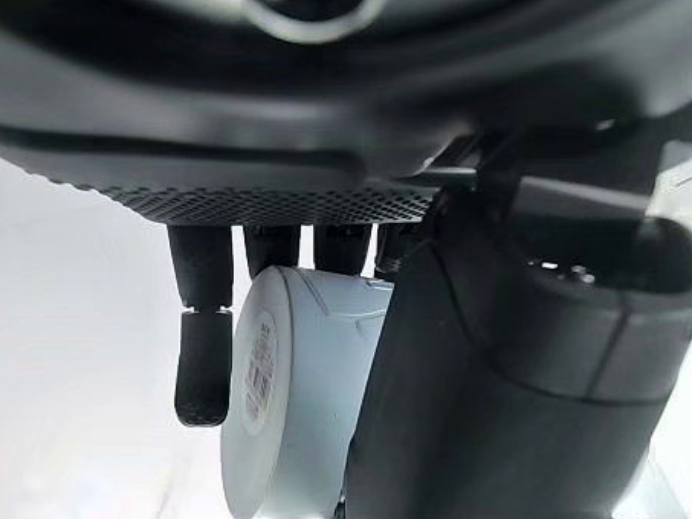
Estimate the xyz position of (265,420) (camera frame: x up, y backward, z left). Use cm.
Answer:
(-3.8, -10.5, 1.9)

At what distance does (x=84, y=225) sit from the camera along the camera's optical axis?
0.792 metres

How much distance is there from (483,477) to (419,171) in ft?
0.141

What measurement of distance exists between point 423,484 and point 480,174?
44 mm

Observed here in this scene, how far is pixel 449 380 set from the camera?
62 mm

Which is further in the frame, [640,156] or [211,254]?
[211,254]

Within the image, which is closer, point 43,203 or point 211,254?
point 211,254

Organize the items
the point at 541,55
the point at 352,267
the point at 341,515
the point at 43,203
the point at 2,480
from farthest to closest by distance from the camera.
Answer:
the point at 43,203
the point at 2,480
the point at 352,267
the point at 341,515
the point at 541,55

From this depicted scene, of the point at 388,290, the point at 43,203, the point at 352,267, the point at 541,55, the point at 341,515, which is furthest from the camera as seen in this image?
the point at 43,203

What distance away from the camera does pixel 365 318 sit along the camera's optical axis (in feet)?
0.352

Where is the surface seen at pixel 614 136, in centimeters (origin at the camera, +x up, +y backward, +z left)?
(1.5, -6.2, -3.3)

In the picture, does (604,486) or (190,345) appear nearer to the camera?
(604,486)

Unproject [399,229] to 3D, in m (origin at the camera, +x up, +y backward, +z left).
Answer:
(0.008, -0.132, -0.015)

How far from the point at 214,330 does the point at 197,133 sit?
0.095 meters

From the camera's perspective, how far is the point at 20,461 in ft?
1.979

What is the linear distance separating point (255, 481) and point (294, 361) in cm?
3.2

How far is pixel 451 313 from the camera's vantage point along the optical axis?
63 mm

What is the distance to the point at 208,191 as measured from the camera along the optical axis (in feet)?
0.266

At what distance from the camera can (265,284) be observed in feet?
0.402

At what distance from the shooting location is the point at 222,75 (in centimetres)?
5.3

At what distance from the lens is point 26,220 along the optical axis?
74.1cm

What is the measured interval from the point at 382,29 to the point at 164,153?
0.031m

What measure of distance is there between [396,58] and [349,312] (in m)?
0.064
